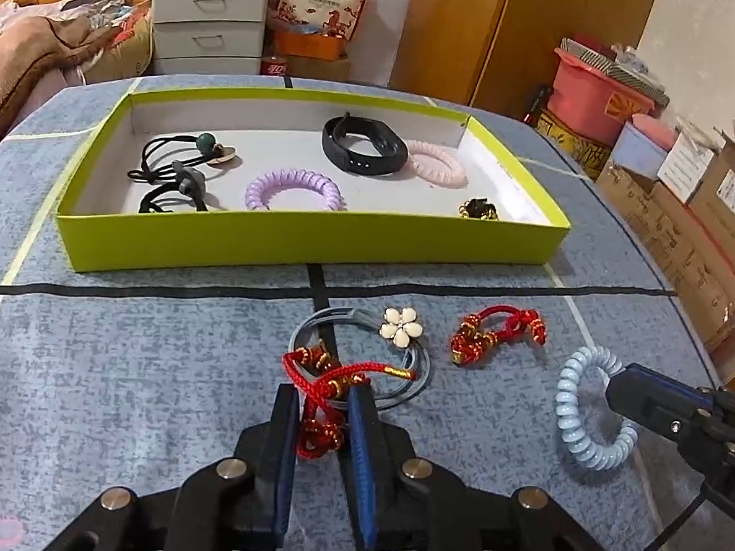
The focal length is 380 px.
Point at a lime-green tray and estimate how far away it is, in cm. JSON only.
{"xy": [316, 246], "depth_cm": 16.9}
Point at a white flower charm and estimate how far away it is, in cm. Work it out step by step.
Position in the image: (402, 327)
Edge pixels: (385, 310), (414, 340)
Size in pixels = sqrt((414 - 385)^2 + (340 - 310)^2) = 42 px
Physical size: about 1.6 cm
Depth = focal length * physical size / size in pixels = 380 * 1.6 / 42 = 14.5 cm
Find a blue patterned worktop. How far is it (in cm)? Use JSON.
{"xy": [80, 366], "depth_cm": 12.5}
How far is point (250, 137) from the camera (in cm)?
25.2
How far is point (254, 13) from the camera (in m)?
0.969
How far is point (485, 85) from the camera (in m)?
0.902
